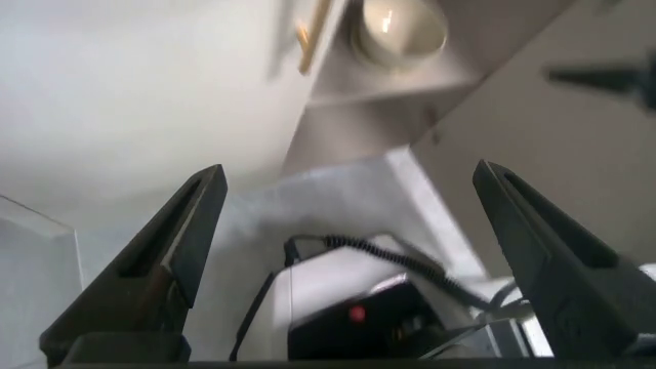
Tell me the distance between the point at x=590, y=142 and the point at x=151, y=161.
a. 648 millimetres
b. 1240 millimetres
a.
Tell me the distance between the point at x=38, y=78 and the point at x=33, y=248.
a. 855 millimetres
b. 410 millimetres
b.
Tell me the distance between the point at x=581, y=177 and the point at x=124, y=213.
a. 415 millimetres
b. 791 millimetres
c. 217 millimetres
b.
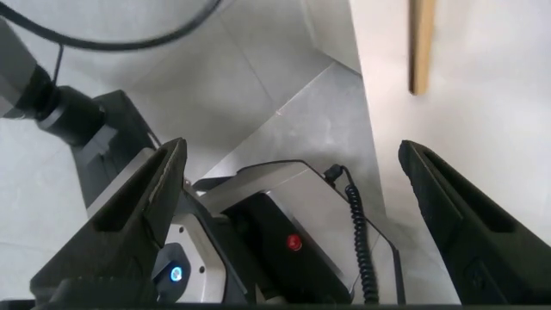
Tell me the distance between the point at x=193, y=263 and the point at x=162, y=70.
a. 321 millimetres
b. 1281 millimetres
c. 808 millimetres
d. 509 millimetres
d.
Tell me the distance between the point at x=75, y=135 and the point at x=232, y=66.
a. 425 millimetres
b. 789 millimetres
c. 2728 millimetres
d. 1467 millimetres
a.
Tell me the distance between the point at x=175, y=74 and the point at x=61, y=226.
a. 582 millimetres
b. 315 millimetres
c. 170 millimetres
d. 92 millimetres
a.
